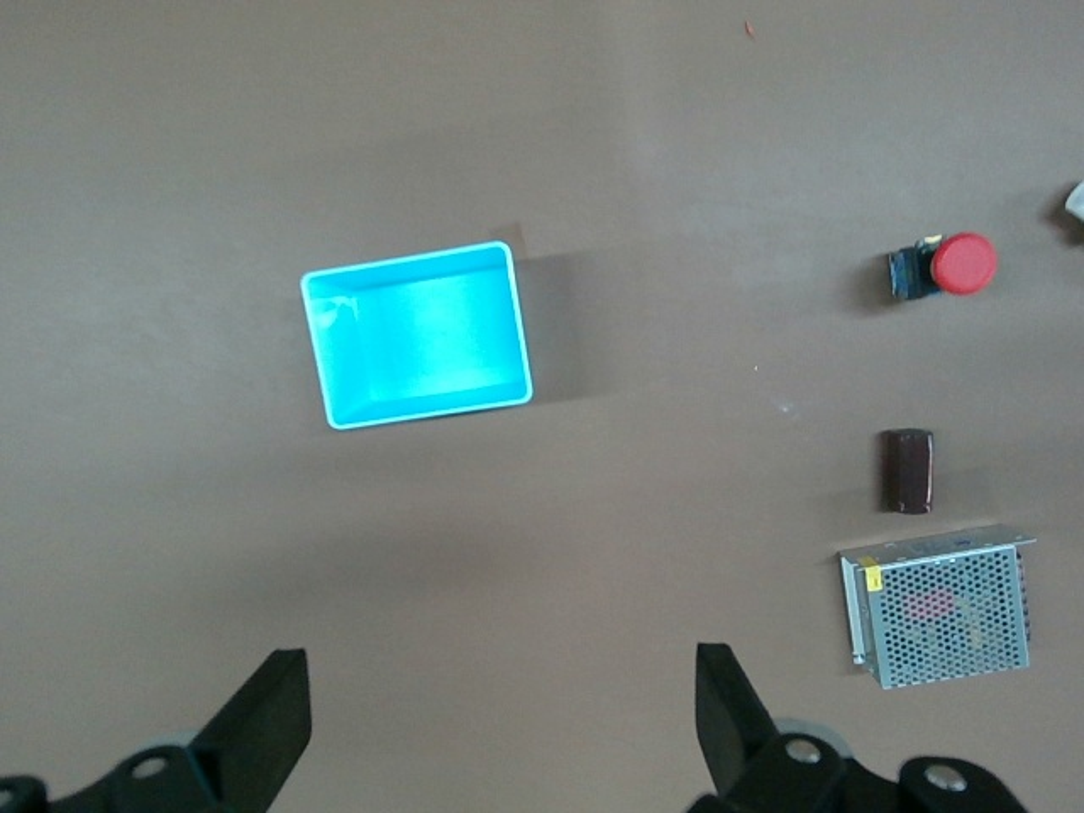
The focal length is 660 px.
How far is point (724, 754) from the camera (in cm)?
12.5
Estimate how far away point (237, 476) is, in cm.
53.6
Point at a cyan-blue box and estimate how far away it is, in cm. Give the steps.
Location: (417, 334)
Edge pixels: (315, 355), (520, 320)
Size in the image = √((520 − 315)² + (355 − 320)²) = 208 px
Real size ≈ 15.3 cm
Distance = focal length × real size ÷ size in the image = 660 × 15.3 ÷ 208 = 48.5 cm
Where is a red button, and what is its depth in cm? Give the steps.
Location: (954, 266)
Edge pixels: (963, 232), (963, 295)
Size in the image = 295 − 232 = 63 px
Real size ≈ 3.9 cm
Distance = focal length × real size ÷ size in the image = 660 × 3.9 ÷ 63 = 40.9 cm
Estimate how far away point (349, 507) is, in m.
0.54
